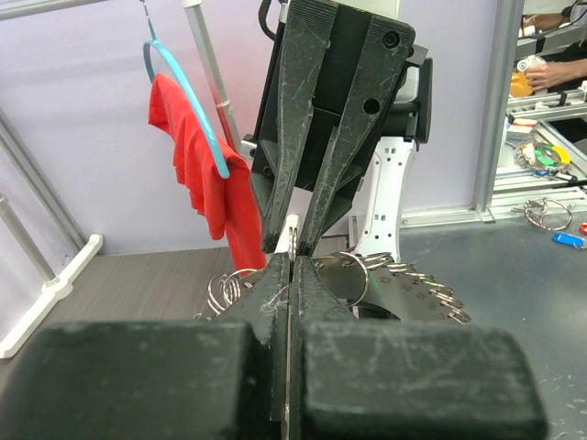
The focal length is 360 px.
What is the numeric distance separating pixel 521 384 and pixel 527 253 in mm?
763

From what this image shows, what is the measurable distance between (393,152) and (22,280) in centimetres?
84.2

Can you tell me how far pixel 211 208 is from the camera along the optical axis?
1.562ft

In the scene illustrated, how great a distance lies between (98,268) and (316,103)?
0.87m

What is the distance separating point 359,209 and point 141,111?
0.51 metres

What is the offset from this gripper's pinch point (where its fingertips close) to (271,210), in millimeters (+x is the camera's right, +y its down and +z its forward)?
(-7, -22, 4)

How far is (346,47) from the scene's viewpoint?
0.567 feet

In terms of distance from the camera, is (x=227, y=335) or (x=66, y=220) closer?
(x=227, y=335)

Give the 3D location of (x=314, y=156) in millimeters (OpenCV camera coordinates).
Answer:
(12, -38, 207)

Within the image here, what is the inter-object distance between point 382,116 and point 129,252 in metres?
0.90

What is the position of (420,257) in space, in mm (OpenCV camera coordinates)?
(252, 70, 714)

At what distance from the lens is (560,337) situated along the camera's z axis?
1.733ft

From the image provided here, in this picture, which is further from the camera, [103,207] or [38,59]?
[103,207]

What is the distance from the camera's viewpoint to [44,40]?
672 mm

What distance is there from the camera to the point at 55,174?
0.85 m

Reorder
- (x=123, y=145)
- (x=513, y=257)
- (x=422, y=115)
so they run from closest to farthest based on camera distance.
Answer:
(x=422, y=115) → (x=513, y=257) → (x=123, y=145)

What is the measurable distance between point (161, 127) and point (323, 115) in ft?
1.81

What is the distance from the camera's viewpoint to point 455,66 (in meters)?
0.64

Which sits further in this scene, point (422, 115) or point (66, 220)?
point (66, 220)

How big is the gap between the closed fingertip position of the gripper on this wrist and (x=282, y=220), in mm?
18

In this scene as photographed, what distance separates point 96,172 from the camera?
0.84m

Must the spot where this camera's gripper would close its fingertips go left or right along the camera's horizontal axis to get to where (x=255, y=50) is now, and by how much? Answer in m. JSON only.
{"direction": "left", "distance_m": 0.066}

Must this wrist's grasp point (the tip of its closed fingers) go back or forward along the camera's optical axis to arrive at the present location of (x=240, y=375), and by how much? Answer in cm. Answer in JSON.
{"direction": "back", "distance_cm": 11.3}

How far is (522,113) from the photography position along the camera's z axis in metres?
1.07

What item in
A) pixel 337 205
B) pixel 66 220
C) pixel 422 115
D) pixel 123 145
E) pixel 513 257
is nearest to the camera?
pixel 337 205

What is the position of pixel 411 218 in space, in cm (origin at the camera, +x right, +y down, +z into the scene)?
(26.5, -0.7, 80.9)

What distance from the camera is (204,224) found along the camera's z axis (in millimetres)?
904
